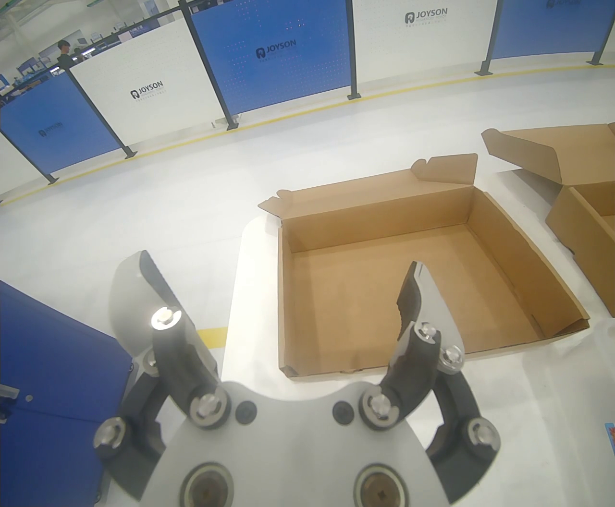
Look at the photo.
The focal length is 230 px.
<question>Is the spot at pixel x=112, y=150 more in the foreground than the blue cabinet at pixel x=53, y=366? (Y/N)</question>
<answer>N</answer>
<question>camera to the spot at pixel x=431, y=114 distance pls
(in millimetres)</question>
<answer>2116 millimetres</answer>
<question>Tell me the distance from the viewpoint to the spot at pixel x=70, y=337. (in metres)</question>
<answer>0.794 metres</answer>
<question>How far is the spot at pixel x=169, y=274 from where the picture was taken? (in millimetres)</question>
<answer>1473 millimetres</answer>
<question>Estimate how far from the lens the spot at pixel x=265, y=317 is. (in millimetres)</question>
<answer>347 millimetres</answer>
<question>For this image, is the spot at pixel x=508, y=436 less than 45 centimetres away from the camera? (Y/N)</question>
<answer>Y</answer>
